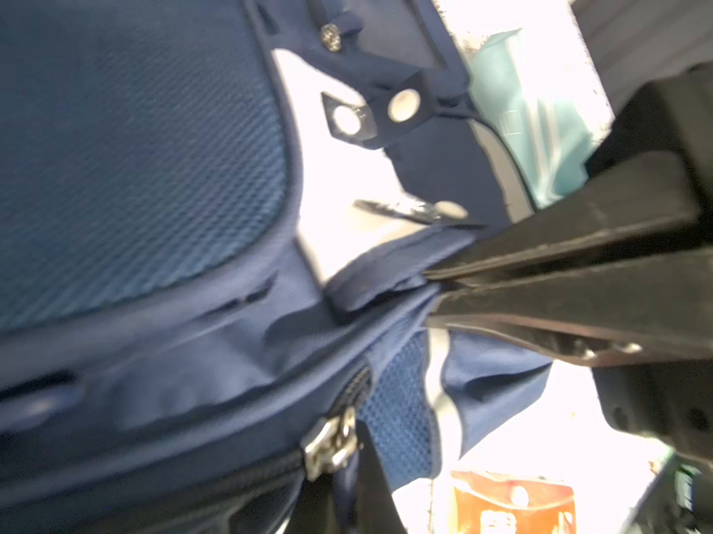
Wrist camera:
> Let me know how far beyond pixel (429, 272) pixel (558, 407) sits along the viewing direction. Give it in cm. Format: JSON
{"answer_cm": 21.0}
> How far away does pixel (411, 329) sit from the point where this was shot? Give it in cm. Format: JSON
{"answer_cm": 10.4}
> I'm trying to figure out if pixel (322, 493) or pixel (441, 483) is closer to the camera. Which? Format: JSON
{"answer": "pixel (322, 493)"}
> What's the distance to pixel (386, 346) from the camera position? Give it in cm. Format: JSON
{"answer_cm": 10.0}
